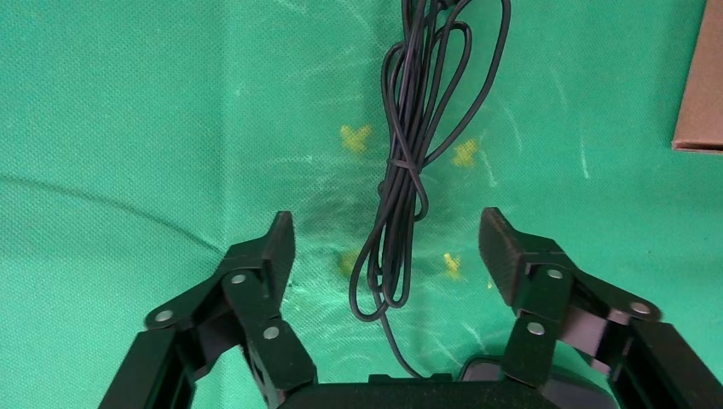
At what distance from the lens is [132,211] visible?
0.157 metres

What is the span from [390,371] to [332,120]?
0.138 metres

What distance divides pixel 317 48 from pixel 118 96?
0.270 ft

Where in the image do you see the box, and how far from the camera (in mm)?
(702,85), 195 mm

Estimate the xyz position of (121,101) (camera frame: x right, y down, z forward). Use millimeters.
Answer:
(-97, -43, 147)

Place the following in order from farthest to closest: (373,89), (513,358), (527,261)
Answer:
(373,89) → (527,261) → (513,358)

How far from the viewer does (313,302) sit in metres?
0.185

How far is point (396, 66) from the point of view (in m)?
0.160

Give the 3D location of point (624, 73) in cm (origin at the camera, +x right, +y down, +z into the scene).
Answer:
(13.8, -7.2, 19.5)

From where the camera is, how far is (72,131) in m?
0.145

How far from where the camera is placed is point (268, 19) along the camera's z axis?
15.2 cm

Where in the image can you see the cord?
[409, 128]

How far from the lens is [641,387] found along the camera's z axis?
0.087 metres

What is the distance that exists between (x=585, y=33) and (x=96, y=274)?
25.7cm

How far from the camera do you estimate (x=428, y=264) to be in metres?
0.194

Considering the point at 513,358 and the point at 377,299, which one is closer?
the point at 513,358

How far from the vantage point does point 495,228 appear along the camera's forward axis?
5.55 inches

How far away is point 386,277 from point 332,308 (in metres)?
0.034

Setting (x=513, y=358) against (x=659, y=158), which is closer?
(x=513, y=358)
